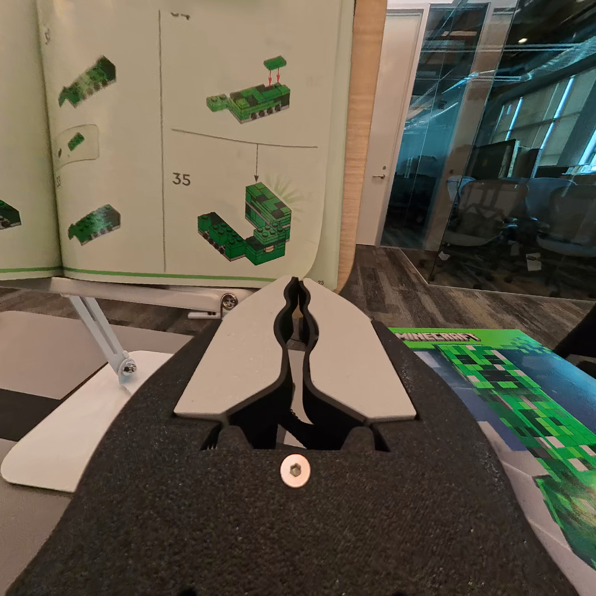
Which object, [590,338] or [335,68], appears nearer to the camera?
[335,68]

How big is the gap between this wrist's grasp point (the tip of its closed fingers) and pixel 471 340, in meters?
0.26

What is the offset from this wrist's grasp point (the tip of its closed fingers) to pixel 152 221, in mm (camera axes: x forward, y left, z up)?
(18, 94, 40)

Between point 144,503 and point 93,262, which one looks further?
point 93,262

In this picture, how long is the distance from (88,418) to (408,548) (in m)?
0.33

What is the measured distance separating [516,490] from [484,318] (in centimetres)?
212.0

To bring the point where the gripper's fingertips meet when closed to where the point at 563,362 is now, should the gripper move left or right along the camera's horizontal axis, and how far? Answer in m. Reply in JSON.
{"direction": "right", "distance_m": 0.283}

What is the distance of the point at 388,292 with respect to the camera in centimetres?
219.7

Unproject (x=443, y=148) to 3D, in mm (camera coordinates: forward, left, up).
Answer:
(2987, -1734, 1785)

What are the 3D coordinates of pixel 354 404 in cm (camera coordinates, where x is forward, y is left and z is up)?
(6.6, -1.5, -2.8)

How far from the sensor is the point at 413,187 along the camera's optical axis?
324.8cm

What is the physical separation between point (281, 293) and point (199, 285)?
0.266 feet

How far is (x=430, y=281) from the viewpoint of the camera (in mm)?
2433

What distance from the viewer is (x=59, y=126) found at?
0.518 ft

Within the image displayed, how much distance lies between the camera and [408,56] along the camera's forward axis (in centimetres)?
264.1

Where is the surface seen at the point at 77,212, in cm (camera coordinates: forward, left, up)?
(16.2, 14.3, 5.5)

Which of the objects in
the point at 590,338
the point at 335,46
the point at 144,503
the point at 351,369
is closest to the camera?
the point at 144,503

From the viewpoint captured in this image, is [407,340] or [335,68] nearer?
[335,68]

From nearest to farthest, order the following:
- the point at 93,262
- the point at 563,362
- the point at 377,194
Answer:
1. the point at 93,262
2. the point at 563,362
3. the point at 377,194

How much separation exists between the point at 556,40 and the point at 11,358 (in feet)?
19.13

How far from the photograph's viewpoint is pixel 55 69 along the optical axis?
155 millimetres

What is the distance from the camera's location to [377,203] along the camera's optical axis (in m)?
3.34

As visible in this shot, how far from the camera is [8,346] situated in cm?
35.4

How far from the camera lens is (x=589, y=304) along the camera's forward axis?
7.249 feet

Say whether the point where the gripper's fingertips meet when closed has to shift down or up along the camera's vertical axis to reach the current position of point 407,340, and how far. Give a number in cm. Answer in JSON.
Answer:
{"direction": "down", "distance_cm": 5.8}

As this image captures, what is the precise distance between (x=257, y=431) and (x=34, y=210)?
0.20m

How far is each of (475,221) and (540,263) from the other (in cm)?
81.9
